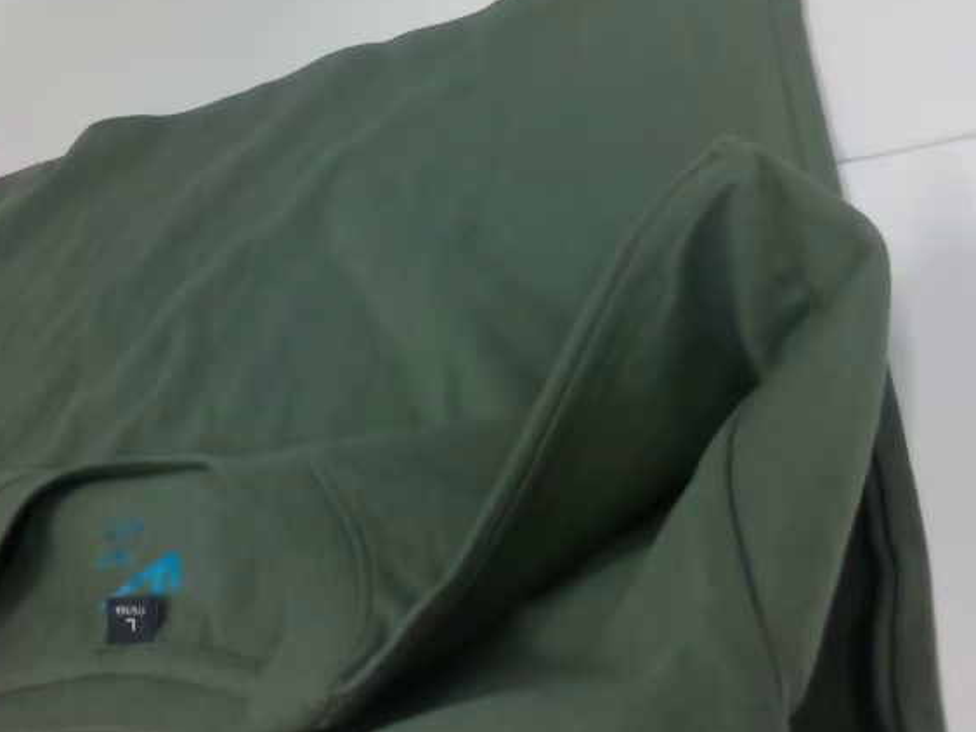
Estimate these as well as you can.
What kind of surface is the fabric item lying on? It is lying on a plain white surface.
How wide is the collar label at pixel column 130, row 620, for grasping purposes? ~0.6 inches
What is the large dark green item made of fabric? It is a piece of clothing that looks like a shirt.
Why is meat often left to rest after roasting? Resting lets the juices settle back into the meat so that fewer run out when it is cut.
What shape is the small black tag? Roughly square
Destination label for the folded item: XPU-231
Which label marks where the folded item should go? The folded item should go to the place labelled XPU-231.
